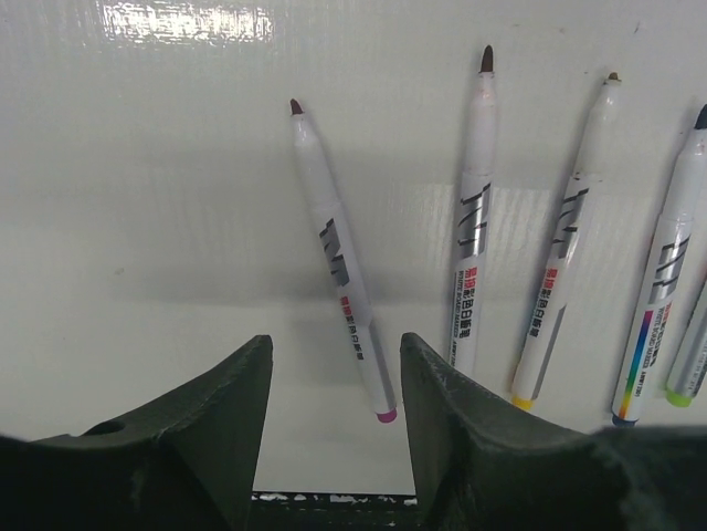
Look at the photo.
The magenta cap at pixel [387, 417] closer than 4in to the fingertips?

Yes.

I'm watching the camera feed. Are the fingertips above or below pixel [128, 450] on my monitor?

In the image, the fingertips are above pixel [128, 450].

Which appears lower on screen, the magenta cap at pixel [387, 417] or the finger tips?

In the picture, the magenta cap at pixel [387, 417] appears lower than the finger tips.

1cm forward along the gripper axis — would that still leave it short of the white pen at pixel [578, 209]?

Yes.

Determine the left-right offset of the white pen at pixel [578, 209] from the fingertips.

Compared with the fingertips, the white pen at pixel [578, 209] sits off to the side by 8cm right.

